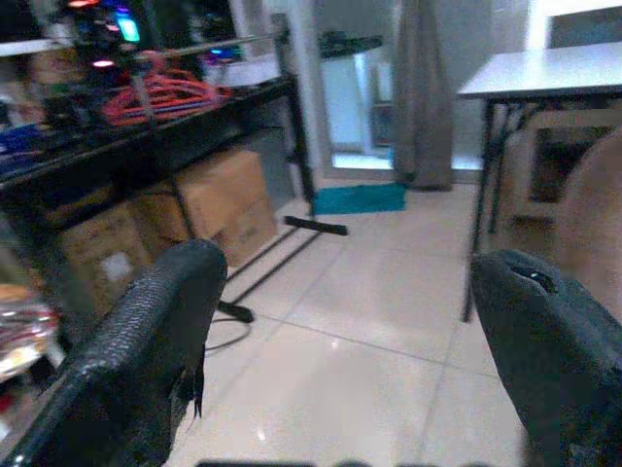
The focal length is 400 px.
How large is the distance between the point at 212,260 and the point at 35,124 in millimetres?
1511

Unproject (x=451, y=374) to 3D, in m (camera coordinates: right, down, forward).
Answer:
(0.352, 0.373, 1.051)

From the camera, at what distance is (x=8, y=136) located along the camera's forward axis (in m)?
1.186

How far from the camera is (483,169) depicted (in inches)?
38.42

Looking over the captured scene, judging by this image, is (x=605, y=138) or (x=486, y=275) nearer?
(x=486, y=275)

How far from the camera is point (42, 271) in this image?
3.312 feet

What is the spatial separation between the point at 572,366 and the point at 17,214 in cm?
116.3

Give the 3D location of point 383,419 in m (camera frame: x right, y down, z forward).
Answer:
(0.159, 0.458, 0.973)

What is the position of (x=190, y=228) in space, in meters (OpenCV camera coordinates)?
(-0.417, -0.016, 1.288)

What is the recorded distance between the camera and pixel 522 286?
0.077 meters

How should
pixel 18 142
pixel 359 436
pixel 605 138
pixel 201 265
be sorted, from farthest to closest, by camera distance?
pixel 18 142
pixel 359 436
pixel 605 138
pixel 201 265

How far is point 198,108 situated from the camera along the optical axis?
1.171 meters

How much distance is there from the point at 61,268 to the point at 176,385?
1182mm

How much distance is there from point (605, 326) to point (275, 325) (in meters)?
1.293

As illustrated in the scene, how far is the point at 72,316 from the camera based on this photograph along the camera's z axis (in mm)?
1079

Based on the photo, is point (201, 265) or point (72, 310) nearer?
point (201, 265)

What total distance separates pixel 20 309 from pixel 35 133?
0.566 meters

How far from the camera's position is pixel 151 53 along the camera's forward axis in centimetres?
108.1

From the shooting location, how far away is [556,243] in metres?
0.570

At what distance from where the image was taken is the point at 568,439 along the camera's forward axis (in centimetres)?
6.9

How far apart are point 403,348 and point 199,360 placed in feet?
3.712

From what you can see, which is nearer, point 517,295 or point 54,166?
point 517,295

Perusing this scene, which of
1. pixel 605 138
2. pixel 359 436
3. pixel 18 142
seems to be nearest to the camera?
pixel 605 138
